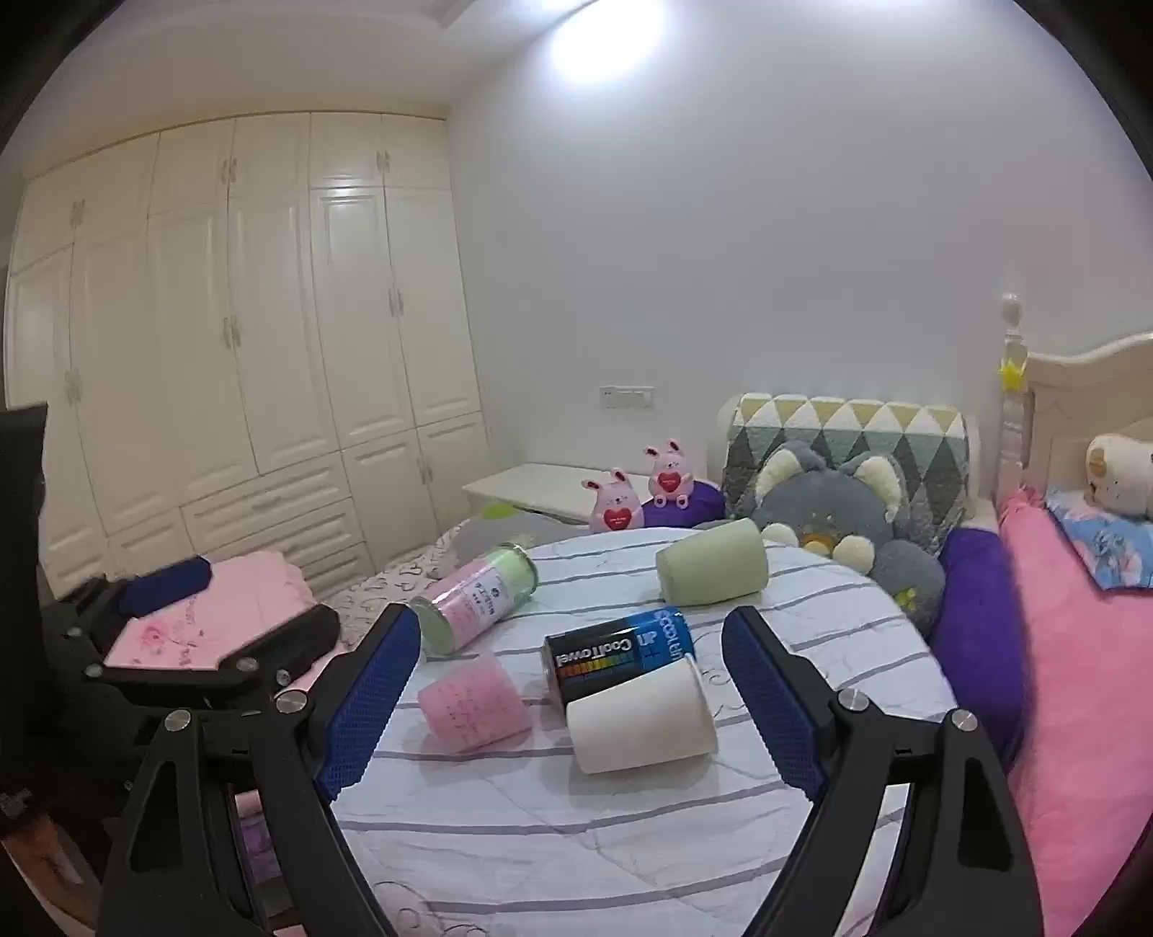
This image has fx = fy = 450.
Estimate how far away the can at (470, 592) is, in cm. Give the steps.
Actual span ≈ 6.4 cm
Opposite edges: (456, 571), (492, 624)
Span in pixels = √((492 − 456)² + (624 − 571)²) = 64 px
Depth = focal length × actual span ÷ span in pixels = 450 × 6.4 ÷ 64 = 45.0 cm
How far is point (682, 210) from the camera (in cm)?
118.6
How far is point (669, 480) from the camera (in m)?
1.081
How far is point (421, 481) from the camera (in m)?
2.109
